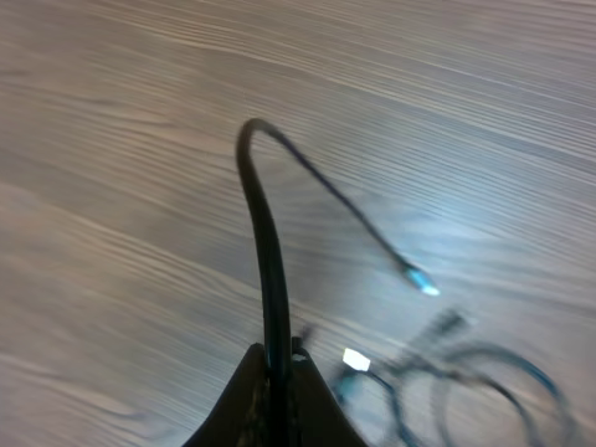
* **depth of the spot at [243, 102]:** 15.6 inches
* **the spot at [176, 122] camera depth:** 15.9 inches
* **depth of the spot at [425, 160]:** 14.9 inches
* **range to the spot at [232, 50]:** 15.8 inches
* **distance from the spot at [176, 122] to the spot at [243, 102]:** 2.8 inches
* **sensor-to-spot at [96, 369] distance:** 15.9 inches
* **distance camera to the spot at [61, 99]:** 16.4 inches
